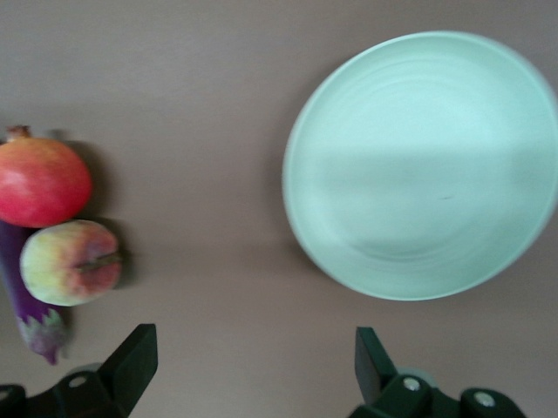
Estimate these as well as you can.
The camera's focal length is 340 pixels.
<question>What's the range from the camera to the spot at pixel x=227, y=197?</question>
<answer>Measured from the camera, the spot at pixel x=227, y=197 is 323 mm away.</answer>
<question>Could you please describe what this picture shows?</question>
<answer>A pale green plate sits on a plain greyish-brown surface, with a pomegranate, a peach-like fruit and an eggplant at the left, and dark gripper fingers along the bottom edge.</answer>
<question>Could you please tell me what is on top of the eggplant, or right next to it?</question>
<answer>A pomegranate and a peach-like fruit.</answer>
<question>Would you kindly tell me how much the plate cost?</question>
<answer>Sorry, the photo can't tell me that.</answer>
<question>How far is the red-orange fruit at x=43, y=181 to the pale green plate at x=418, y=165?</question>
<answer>Straight-line distance, the red-orange fruit at x=43, y=181 to the pale green plate at x=418, y=165: 312 mm.</answer>
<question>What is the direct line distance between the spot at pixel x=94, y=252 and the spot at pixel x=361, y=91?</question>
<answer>Measured point to point, the spot at pixel x=94, y=252 and the spot at pixel x=361, y=91 are 275 mm apart.</answer>
